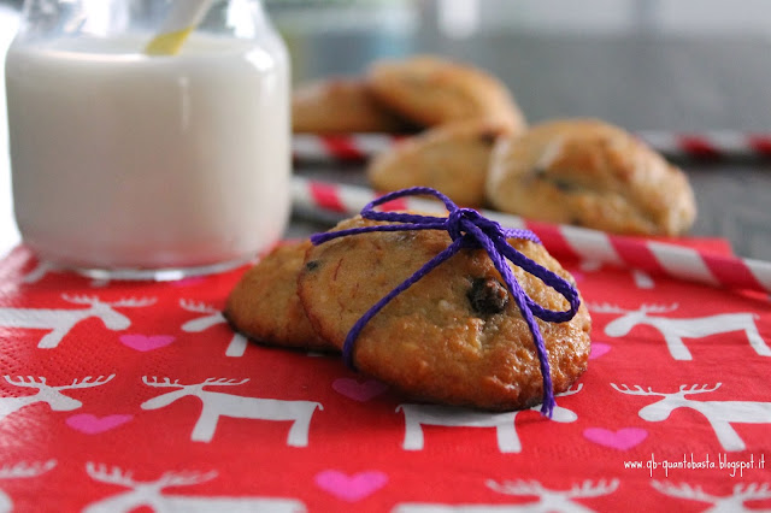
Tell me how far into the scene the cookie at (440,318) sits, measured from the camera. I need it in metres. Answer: 0.298 m
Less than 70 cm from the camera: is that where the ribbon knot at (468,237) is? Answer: yes
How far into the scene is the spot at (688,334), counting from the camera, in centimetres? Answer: 34.4 cm
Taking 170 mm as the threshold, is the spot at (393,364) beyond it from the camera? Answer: yes
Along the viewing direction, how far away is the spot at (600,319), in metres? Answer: 0.356 m
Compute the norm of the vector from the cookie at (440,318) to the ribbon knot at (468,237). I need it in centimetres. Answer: 2.0 cm
